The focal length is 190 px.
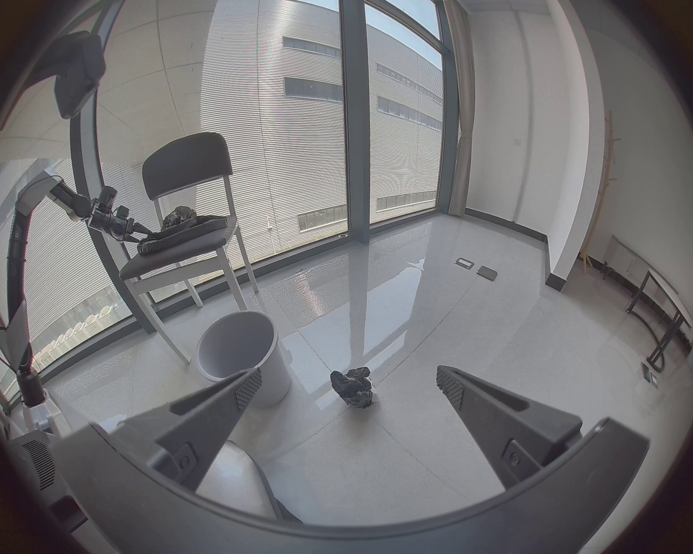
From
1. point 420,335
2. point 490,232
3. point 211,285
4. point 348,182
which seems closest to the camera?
point 420,335

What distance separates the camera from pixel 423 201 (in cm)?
199.6

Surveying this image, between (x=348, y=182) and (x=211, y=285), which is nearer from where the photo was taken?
(x=211, y=285)

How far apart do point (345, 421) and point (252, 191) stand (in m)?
1.152

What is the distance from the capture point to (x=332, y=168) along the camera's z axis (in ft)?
3.829

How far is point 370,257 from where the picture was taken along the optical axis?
4.056 ft

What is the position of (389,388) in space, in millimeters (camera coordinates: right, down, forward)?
(142, 362, 543)

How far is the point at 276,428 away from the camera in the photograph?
1.476ft

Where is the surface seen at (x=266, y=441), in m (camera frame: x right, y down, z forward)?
(-0.236, 0.487, 0.414)

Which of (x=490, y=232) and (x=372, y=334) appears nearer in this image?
(x=372, y=334)

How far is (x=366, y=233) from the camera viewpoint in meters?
1.385

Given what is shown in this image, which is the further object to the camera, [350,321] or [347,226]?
[347,226]

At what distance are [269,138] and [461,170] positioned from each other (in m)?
2.068

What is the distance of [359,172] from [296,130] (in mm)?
487

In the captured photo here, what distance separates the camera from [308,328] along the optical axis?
77.0 cm

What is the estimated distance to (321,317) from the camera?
817mm

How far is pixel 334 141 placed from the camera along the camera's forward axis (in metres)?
1.080

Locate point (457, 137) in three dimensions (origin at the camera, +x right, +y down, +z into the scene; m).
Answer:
(1.286, -1.619, 1.646)

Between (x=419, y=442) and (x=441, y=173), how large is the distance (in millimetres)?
2541

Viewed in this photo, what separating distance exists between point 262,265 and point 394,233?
1109 mm

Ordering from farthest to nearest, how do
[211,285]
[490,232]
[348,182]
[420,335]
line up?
[490,232] → [348,182] → [211,285] → [420,335]

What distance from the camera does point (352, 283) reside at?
1015mm

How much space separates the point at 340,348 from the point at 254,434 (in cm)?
41.7
